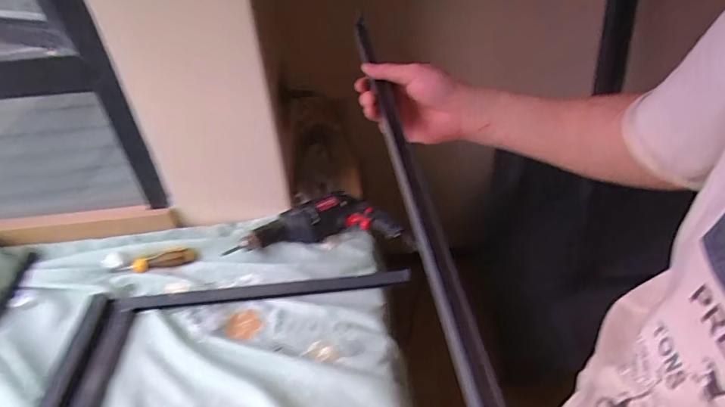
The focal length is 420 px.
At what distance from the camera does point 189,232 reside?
0.884 meters

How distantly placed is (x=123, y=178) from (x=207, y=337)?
0.378 meters

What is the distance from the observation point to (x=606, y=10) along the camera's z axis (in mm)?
1171

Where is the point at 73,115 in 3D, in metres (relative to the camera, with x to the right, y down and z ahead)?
(-0.507, -0.155, 0.741)

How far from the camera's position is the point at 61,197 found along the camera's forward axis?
86.2 centimetres

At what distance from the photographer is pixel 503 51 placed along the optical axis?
3.996 ft

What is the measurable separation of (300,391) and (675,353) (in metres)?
0.496

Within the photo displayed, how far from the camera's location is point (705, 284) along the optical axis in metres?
0.236

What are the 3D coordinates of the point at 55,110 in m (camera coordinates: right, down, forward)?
(-0.528, -0.161, 0.727)

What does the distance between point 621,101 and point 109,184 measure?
877 millimetres

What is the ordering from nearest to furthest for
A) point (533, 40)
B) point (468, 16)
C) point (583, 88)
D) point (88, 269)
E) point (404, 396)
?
point (404, 396), point (88, 269), point (468, 16), point (533, 40), point (583, 88)

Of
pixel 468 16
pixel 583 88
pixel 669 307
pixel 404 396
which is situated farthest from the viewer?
pixel 583 88

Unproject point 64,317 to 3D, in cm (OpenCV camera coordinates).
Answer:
(-51.4, 19.7, 73.0)

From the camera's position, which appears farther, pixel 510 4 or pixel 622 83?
pixel 622 83

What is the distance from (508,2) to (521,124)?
0.856 m

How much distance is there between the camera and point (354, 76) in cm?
108.3

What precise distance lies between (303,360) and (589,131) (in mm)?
505

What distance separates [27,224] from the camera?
2.830 ft

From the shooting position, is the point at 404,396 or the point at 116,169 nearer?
the point at 404,396

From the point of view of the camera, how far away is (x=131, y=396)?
62.5 cm

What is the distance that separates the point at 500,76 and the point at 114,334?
3.864ft

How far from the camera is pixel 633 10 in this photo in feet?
3.901

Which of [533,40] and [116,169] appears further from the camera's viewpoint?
[533,40]
